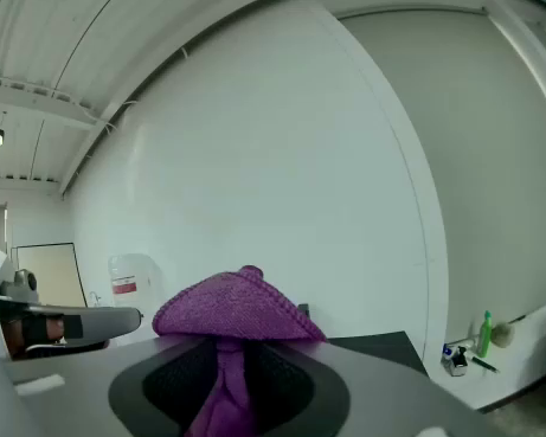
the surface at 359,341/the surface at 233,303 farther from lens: surface at 359,341
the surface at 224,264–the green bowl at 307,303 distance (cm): green bowl not found
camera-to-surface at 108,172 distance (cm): 138
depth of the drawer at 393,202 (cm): not in this picture
